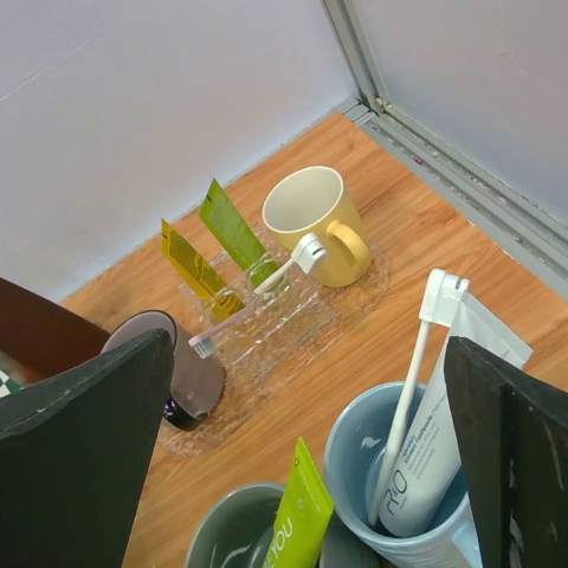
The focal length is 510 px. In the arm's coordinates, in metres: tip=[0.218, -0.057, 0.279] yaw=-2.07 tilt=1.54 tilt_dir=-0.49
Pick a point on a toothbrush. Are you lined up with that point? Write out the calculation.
Toothbrush: pixel (444, 286)
Going straight down, the gripper lands at: (437, 495)
Offset right in the picture ≈ 0.031 m
Offset up in the picture ≈ 0.084 m
Picture right, in the arm's axes = (cos(yaw), sin(yaw)) = (cos(-2.07), sin(-2.07)) = (-0.479, -0.878)
Picture up, in the arm's axes = (-sin(yaw), cos(yaw)) = (0.878, -0.479)
Move = offset right × picture right + offset up × picture up = 0.031 × (-0.479, -0.878) + 0.084 × (0.878, -0.479) = (0.059, -0.067) m
Target = tip + move = (0.218, -0.057) + (0.059, -0.067) = (0.277, -0.124) m
Distance to move = √(0.059² + (-0.067)²) = 0.089 m
Lined up (within 0.02 m)? 0.089 ≥ 0.02, so no
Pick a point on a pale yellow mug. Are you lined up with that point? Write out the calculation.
Pale yellow mug: pixel (308, 206)
Going straight down, the gripper lands at: (437, 495)
Offset right in the picture ≈ -0.094 m
Offset up in the picture ≈ 0.283 m
Picture right, in the arm's axes = (cos(yaw), sin(yaw)) = (cos(-2.07), sin(-2.07)) = (-0.479, -0.878)
Picture up, in the arm's axes = (-sin(yaw), cos(yaw)) = (0.878, -0.479)
Move = offset right × picture right + offset up × picture up = -0.094 × (-0.479, -0.878) + 0.283 × (0.878, -0.479) = (0.293, -0.053) m
Target = tip + move = (0.218, -0.057) + (0.293, -0.053) = (0.511, -0.110) m
Distance to move = √(0.293² + (-0.053)²) = 0.298 m
Lined up (within 0.02 m)? 0.298 ≥ 0.02, so no
